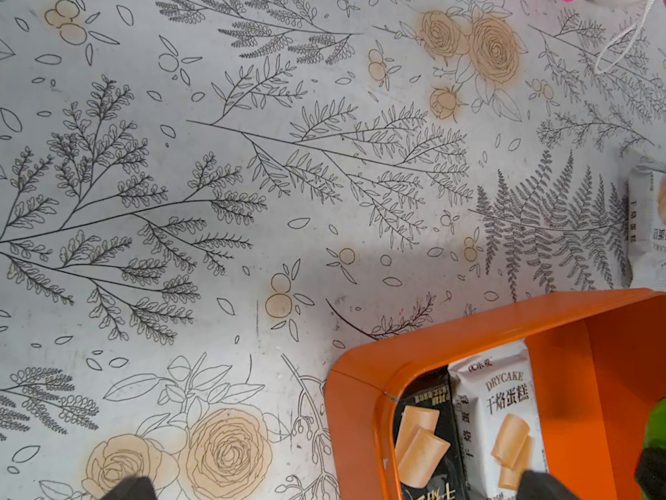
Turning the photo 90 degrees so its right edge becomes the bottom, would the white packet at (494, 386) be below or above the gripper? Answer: below
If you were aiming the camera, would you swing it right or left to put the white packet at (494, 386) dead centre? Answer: right
